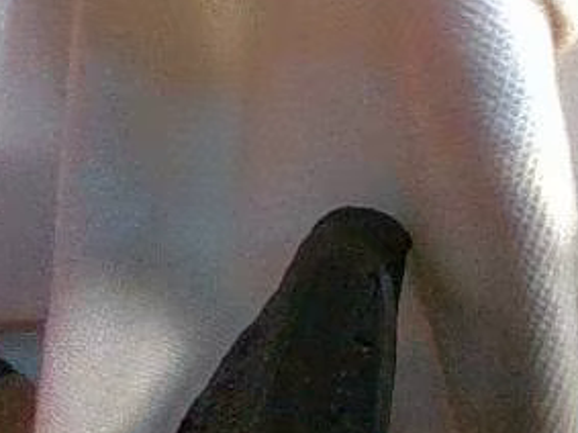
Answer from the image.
<question>Not the pixel distance, the real one: how far is the point at (440, 254) from the point at (313, 278) in inches? Digits only.</question>
<answer>0.6</answer>
<question>Report the depth value at the point at (440, 254). Answer in inches. Digits only.</question>
<answer>3.4</answer>
<question>The point at (421, 252) is how far from the camera in inches? Digits only.</question>
<answer>3.5</answer>
<question>How far back from the lens is the point at (313, 278) in inches? Digits only.</question>
<answer>3.0</answer>
